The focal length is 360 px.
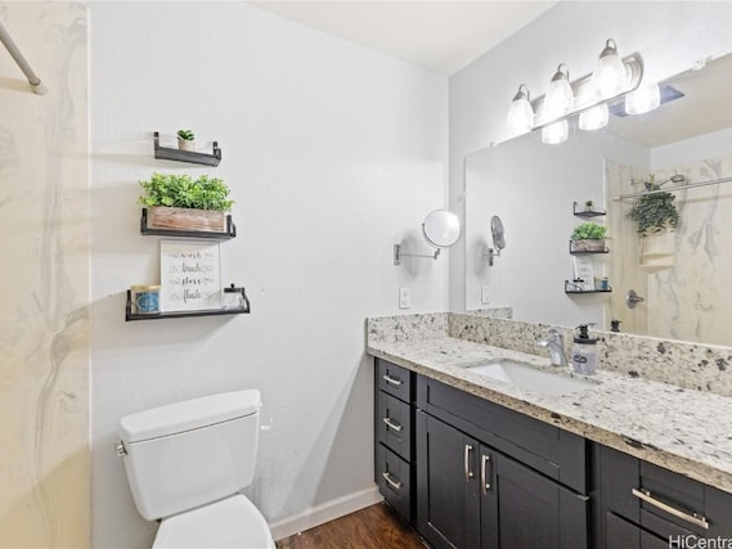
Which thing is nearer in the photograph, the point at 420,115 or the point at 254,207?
the point at 254,207

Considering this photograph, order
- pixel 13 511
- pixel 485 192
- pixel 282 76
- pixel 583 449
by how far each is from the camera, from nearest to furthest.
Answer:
pixel 583 449 → pixel 13 511 → pixel 282 76 → pixel 485 192

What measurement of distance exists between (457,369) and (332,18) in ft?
5.59

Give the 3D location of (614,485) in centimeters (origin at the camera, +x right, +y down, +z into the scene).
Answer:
(63, 53, 90)

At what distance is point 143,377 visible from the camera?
1.39 meters

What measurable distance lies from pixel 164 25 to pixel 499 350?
2.08 meters

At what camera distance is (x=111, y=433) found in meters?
1.33

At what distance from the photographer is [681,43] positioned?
4.05 feet

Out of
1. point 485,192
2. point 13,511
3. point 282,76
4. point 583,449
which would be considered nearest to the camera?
point 583,449

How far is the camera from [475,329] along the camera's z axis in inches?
79.5

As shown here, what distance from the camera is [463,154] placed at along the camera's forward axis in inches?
83.6

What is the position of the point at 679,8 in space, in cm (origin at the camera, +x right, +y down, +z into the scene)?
(108, -91, 123)

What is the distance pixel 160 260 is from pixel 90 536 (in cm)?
105

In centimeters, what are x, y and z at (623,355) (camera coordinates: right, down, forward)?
(99, 31, 137)

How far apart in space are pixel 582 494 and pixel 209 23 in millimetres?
2163

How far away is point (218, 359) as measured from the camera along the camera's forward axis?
1.54 meters

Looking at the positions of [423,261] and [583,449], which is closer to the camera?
[583,449]

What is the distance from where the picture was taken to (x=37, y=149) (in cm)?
126

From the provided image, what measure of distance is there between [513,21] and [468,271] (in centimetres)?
127

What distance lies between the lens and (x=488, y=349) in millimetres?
1856

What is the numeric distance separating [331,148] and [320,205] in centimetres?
30

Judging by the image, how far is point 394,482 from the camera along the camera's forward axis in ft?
5.84

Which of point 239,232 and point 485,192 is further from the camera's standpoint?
point 485,192
